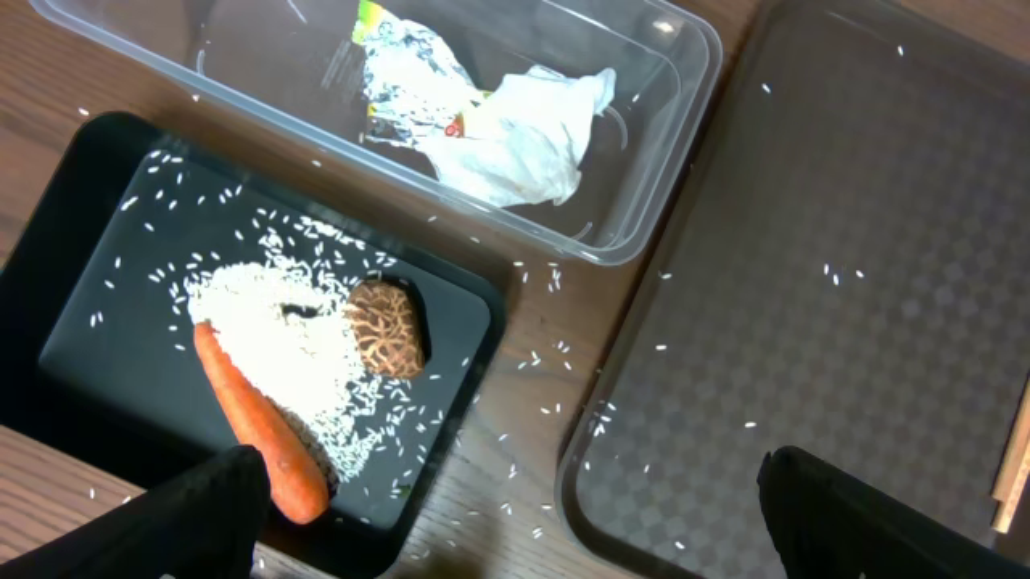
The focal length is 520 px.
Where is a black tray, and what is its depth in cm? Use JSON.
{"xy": [108, 396], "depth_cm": 32.9}
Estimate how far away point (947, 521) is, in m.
0.340
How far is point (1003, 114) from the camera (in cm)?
35.5
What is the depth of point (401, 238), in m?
0.335
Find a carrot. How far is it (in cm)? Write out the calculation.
Pixel: (263, 431)
Opposite edges: (199, 324), (315, 517)
Apparent span = √((315 - 199)² + (517 - 324)²) = 225 px
True span ≈ 14.2 cm
Distance from the camera = focal length × true span / apparent span = 520 × 14.2 / 225 = 32.8 cm
